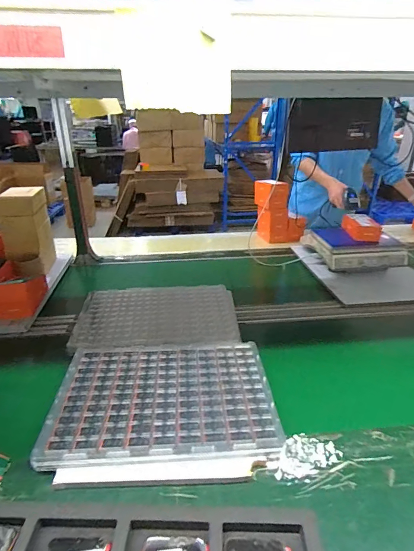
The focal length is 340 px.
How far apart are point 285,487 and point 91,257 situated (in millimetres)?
1156

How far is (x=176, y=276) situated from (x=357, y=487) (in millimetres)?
1237

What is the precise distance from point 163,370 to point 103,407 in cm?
15.6

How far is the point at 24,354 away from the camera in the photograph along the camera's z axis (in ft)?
3.447

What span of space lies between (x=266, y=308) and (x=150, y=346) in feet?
1.419

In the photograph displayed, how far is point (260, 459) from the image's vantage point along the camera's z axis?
2.079ft

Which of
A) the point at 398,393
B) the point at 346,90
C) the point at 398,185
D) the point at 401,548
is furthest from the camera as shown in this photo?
the point at 398,185

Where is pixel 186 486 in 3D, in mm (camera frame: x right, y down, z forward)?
(-36, 371, 604)

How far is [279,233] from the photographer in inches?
65.73

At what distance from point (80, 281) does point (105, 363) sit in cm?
75.1

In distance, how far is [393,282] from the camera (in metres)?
1.352

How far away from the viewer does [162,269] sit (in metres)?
1.687

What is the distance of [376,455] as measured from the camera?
65.7 centimetres

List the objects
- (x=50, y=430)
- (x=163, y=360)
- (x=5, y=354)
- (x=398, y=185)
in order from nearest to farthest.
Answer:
(x=50, y=430) → (x=163, y=360) → (x=5, y=354) → (x=398, y=185)

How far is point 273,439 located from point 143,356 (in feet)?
1.200

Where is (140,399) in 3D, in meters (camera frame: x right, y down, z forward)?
(-0.140, 0.262, 0.726)

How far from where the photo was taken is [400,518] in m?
0.564

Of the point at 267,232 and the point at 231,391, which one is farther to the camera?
the point at 267,232

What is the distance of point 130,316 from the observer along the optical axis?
1.012 meters

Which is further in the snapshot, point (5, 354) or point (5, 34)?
point (5, 354)

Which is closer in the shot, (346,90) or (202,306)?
(202,306)

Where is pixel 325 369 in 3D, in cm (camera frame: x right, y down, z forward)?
(41.0, 32.4, 118.5)

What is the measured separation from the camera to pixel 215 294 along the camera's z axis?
1142 mm
